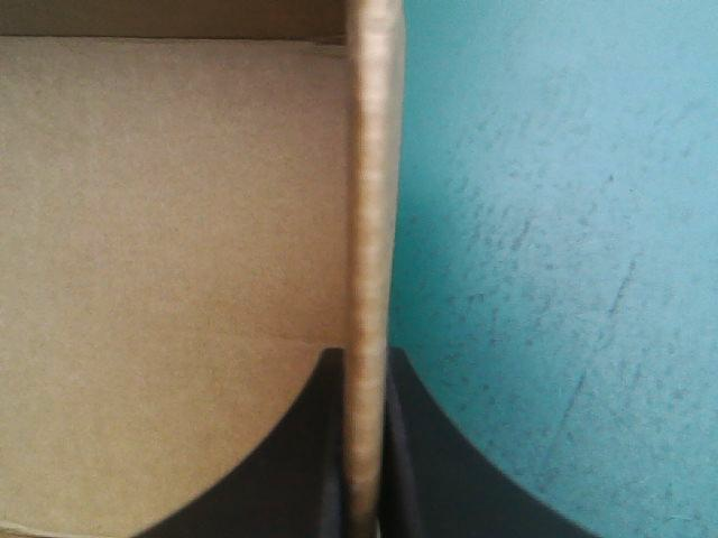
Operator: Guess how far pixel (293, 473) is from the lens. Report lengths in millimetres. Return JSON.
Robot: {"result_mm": 73}
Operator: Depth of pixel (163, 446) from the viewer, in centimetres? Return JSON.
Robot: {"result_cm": 19.8}
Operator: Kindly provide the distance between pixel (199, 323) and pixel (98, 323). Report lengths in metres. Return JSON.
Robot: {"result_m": 0.036}
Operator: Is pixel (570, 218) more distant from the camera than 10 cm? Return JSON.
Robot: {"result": true}
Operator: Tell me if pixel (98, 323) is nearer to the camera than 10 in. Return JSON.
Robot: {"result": true}
